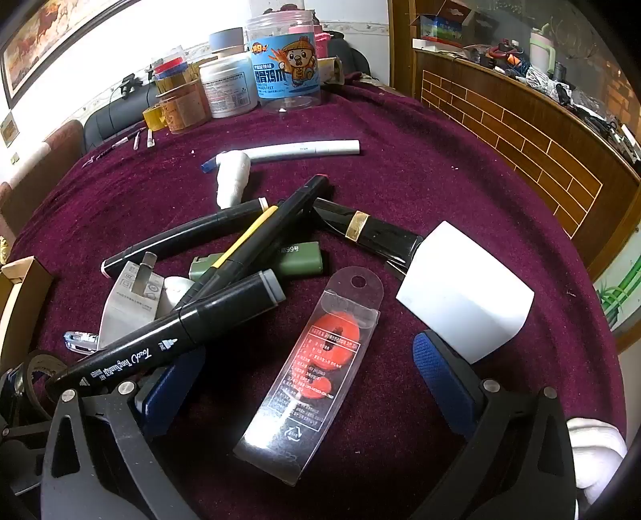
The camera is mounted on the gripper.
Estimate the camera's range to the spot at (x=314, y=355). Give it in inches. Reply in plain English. Along the camera's viewing axis, the spot at (x=314, y=355) is 4.0 inches out.
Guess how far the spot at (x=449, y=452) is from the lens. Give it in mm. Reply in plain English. The spot at (x=449, y=452) sits 73 millimetres from the camera.
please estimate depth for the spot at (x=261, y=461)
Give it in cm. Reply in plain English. The spot at (x=261, y=461) appears at a camera distance of 7.4 centimetres.
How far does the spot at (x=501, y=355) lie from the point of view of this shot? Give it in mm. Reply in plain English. The camera sees the spot at (x=501, y=355) at a depth of 96 millimetres.
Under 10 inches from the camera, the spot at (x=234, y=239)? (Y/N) Y.
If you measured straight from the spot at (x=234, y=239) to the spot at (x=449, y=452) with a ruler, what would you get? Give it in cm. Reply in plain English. The spot at (x=449, y=452) lies at a distance from the spot at (x=234, y=239) of about 18.1 centimetres.
